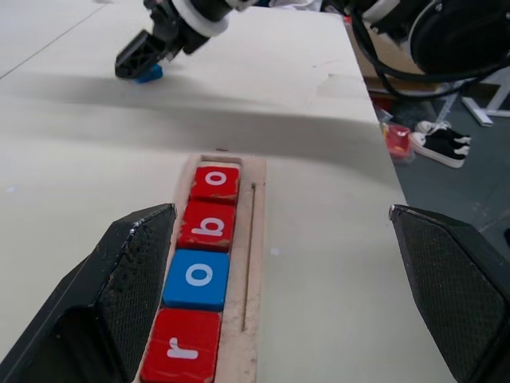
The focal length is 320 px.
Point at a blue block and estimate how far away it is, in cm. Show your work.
Position in the image: (195, 286)
Edges: (193, 309), (198, 250)
Span in pixels = √((198 − 193)² + (309 − 250)²) = 59 px
Physical span ≈ 3.3 cm
Distance = focal length × physical span ÷ span in pixels = 320 × 3.3 ÷ 59 = 17.9 cm
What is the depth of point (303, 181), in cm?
24.4
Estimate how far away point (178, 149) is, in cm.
25.9
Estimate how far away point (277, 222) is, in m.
0.213
